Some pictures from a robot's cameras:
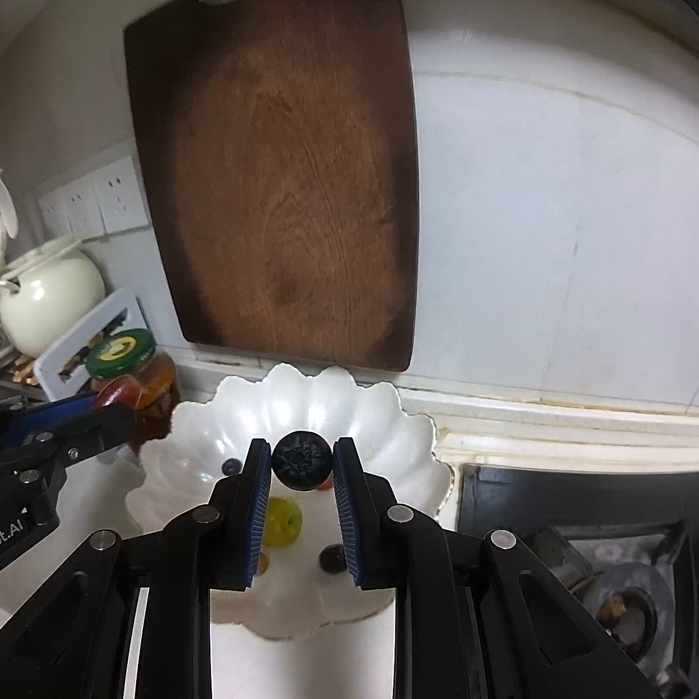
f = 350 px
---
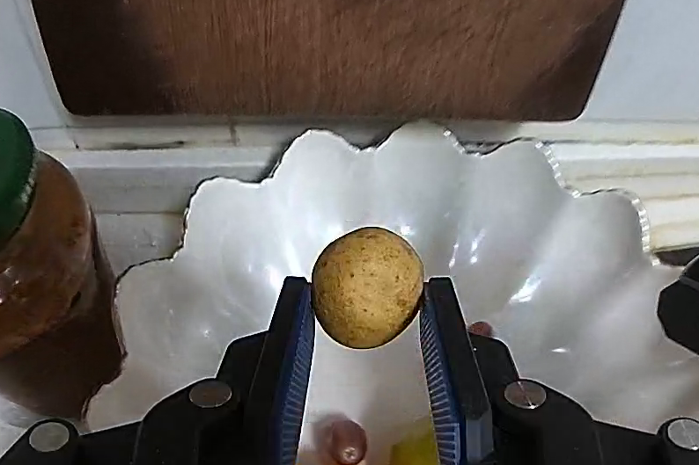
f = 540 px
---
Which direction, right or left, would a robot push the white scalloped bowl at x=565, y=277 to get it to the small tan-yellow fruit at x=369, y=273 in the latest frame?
Left
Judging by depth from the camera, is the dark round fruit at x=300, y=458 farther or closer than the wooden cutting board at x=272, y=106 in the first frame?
Closer
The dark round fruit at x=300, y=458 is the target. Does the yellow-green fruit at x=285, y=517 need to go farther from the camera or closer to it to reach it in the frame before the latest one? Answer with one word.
Closer
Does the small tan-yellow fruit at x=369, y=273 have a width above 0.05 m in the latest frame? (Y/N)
N
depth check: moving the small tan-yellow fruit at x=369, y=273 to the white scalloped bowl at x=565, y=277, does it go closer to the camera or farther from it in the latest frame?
Farther
